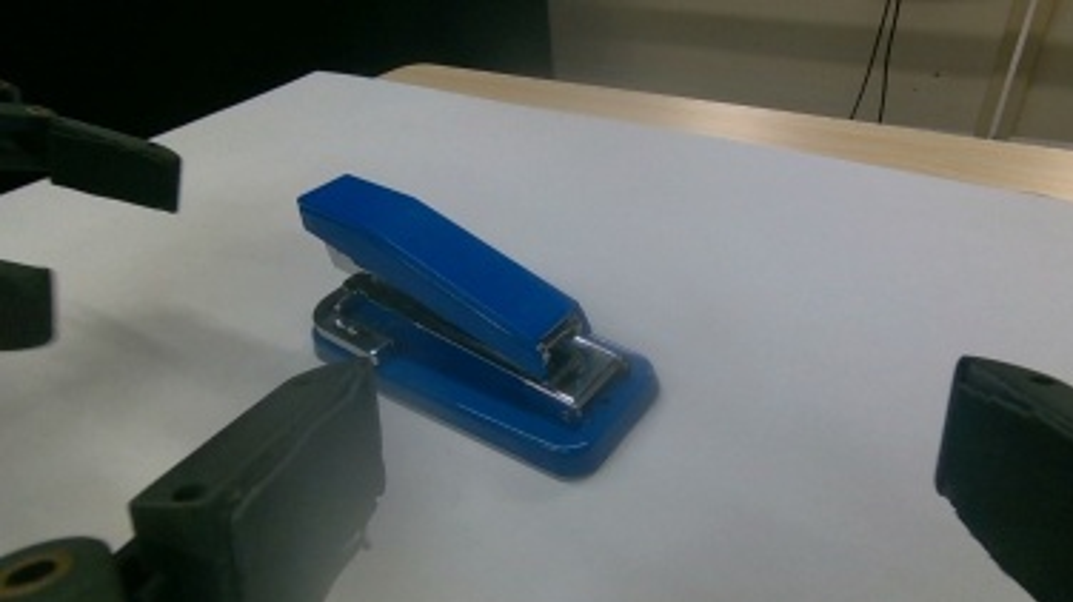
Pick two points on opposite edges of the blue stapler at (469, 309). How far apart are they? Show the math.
Real size ~ 5.8 cm
Endpoints: (415, 406), (501, 255)
Size in the image = sqrt((501 - 415)**2 + (406 - 255)**2) = 174 px
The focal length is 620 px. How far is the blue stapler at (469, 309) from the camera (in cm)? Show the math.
Distance = focal length * real size / size in the image = 620 * 5.8 / 174 = 20.7 cm
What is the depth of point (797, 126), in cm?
40.5
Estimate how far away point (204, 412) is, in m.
0.222
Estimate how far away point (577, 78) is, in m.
1.619
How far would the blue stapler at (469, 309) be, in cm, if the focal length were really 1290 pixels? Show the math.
Distance = focal length * real size / size in the image = 1290 * 5.8 / 174 = 43.0 cm
